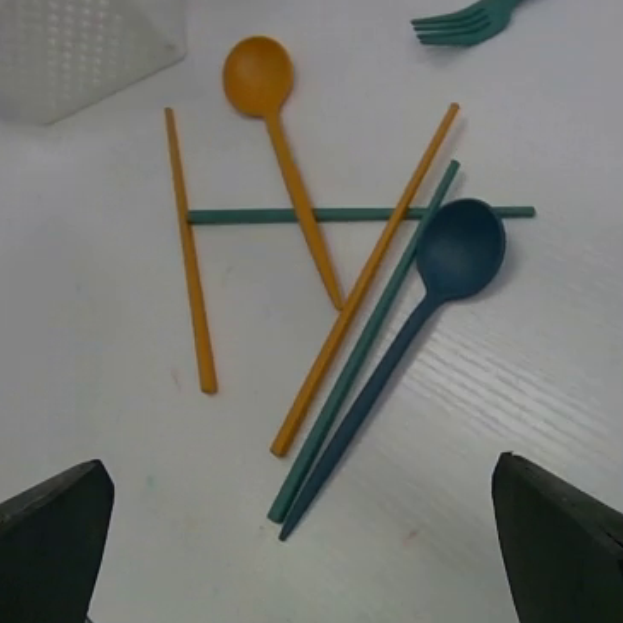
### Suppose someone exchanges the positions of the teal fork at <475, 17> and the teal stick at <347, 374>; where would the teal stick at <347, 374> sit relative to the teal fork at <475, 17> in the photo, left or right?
right

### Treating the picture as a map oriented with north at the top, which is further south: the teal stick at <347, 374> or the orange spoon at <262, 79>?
the teal stick

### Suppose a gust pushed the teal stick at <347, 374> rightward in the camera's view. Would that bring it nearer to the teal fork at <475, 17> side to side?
yes

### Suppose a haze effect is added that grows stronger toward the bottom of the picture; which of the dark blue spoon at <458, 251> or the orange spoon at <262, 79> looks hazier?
the dark blue spoon

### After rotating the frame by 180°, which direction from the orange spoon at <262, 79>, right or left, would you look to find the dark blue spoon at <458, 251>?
left

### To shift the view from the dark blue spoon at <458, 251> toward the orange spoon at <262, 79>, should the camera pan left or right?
left

